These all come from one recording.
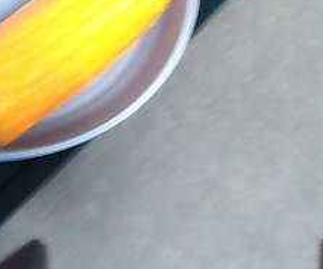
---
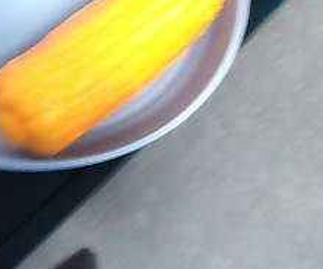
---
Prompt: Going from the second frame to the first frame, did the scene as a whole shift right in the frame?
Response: No

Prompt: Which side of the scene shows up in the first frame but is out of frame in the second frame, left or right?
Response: Right

